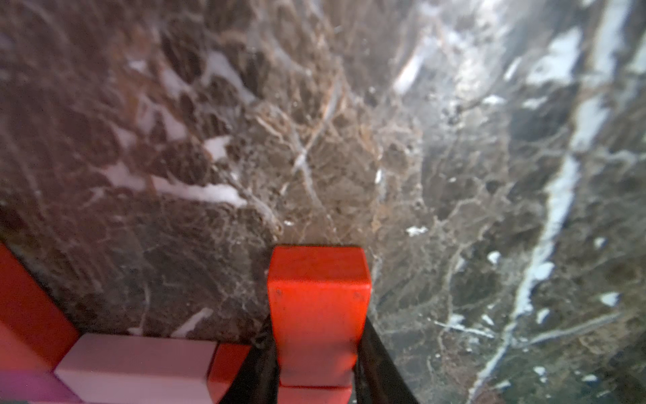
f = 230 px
How much distance separates the camera from the spot at pixel x=179, y=382, in cm? Use a full sentence.

The camera is separated from the spot at pixel x=179, y=382 by 9.4cm.

Quick one: depth of the spot at pixel x=322, y=213, in cm? Use a full sentence.

In camera coordinates, the spot at pixel x=322, y=213 has a depth of 6.9cm.

Camera-to-spot at pixel x=170, y=237 range, in cm? Use a full sentence.

The estimated depth of the spot at pixel x=170, y=237 from the camera is 7.4cm.

Which one's nearer, the spot at pixel x=378, y=192 or the spot at pixel x=220, y=392? Use a full sentence.

Comparing the spot at pixel x=378, y=192 and the spot at pixel x=220, y=392, the smaller distance from the camera belongs to the spot at pixel x=378, y=192.

please estimate depth for the spot at pixel x=212, y=304
Give it in cm. Use a full sentence.

The range from the camera to the spot at pixel x=212, y=304 is 9.2cm.

please estimate depth for the spot at pixel x=156, y=193
Give it in cm. Use a full sentence.

From where the picture was taken, the spot at pixel x=156, y=193 is about 6.6cm away.

Estimate, in the real 3D scene, the distance from the spot at pixel x=220, y=392 to the spot at pixel x=212, y=304. Give it in cm. Use a full sentence.

Measured in 3D, the distance from the spot at pixel x=220, y=392 to the spot at pixel x=212, y=304 is 3.8cm.

